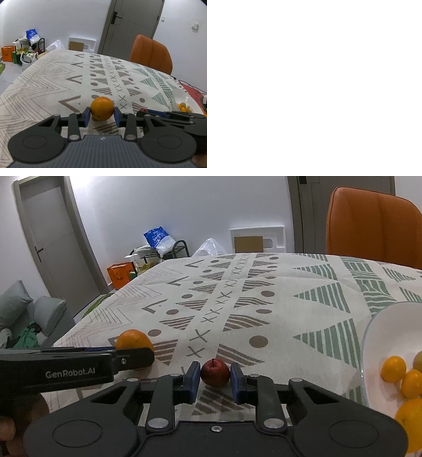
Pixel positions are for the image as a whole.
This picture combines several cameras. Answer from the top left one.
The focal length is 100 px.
**Under 40 cm from the camera, the patterned tablecloth located at (51, 80)?**
Yes.

**Give the depth of the large orange located at (102, 108) relative to the camera.**
14.0 cm.

**does the orange chair located at (151, 53) sit closer to the lens than point (133, 134) does**
No.

**Quick one: point (148, 26) or point (28, 99), which is farther out from the camera?**
Point (148, 26).

**Tell me if point (116, 57) is beyond 95 cm from the camera.**
Yes.

**Kindly provide the distance between the orange chair located at (151, 53) and point (123, 100).**
68.4 cm.

